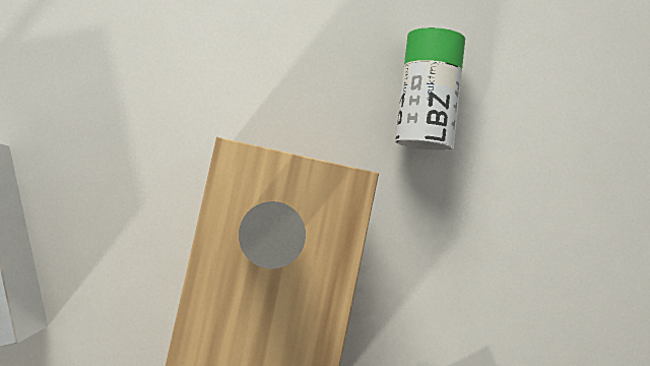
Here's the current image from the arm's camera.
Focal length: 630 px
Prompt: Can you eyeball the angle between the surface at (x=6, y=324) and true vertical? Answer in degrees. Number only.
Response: 88

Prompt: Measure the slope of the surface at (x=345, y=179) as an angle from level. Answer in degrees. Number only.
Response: 0

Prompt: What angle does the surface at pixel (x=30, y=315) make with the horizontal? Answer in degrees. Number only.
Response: 90

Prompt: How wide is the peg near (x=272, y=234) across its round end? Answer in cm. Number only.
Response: 2

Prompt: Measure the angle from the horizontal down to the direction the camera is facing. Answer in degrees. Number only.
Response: 82

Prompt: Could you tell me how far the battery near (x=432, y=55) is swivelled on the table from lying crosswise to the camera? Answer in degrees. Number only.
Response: 83

